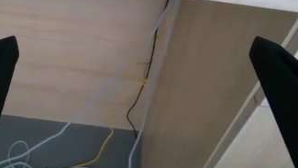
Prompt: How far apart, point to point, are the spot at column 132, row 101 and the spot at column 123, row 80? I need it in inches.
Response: 4.5 inches

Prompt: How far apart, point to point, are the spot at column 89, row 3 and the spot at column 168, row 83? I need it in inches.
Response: 11.7 inches

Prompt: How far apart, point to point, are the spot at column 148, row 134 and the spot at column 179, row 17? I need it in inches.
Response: 17.4 inches

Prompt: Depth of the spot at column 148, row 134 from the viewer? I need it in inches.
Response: 40.7 inches

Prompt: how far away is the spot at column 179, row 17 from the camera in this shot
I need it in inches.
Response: 29.8 inches

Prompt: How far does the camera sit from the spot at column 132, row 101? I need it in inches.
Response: 41.7 inches

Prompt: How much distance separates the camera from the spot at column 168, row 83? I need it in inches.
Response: 32.0 inches

